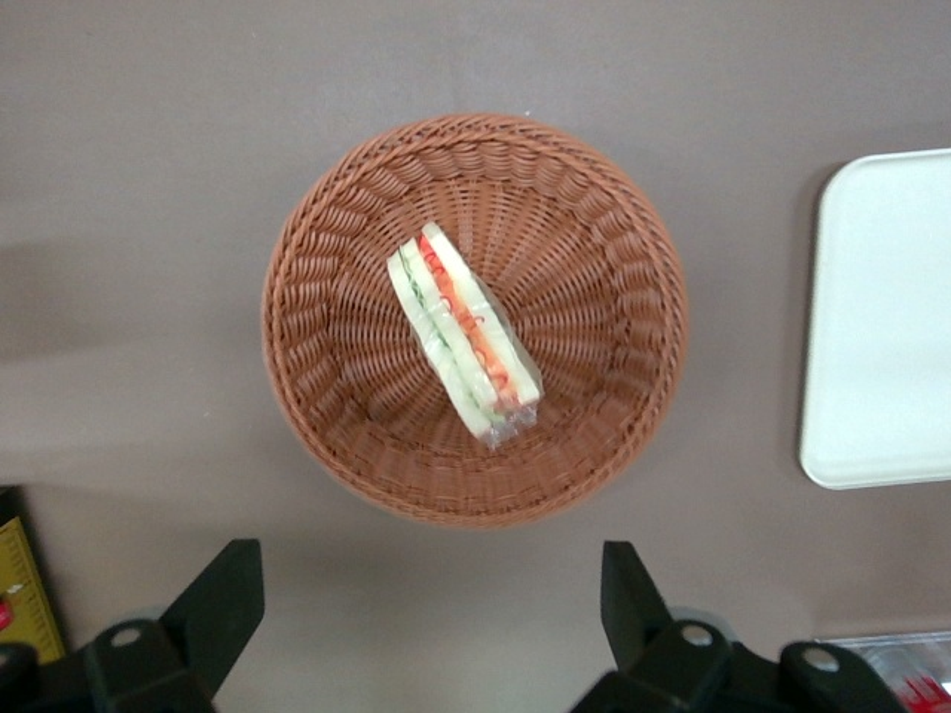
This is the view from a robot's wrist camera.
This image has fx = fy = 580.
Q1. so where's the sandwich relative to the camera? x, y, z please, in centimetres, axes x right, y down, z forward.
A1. -0.9, -0.5, 34.9

